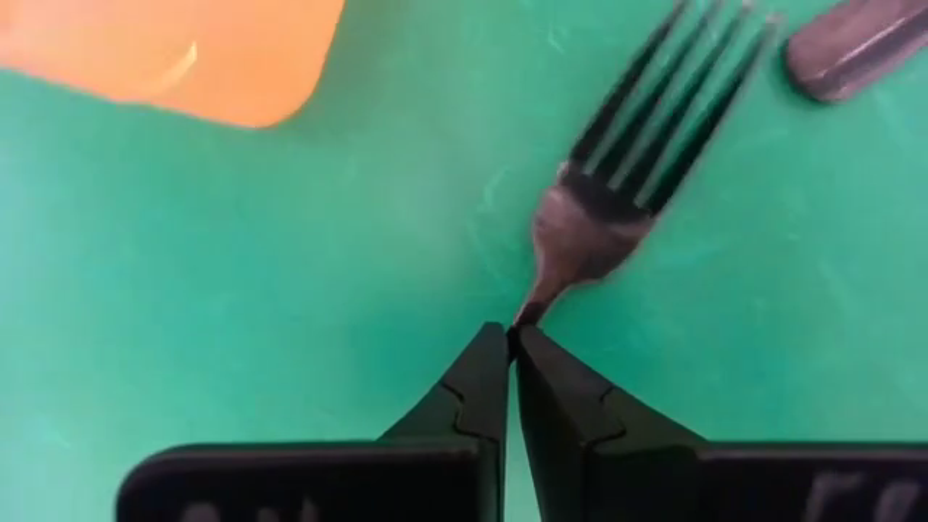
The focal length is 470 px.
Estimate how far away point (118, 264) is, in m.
0.126
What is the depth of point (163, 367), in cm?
12.5
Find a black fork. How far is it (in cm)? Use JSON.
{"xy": [606, 197], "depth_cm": 10.8}
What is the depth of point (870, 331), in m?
0.101
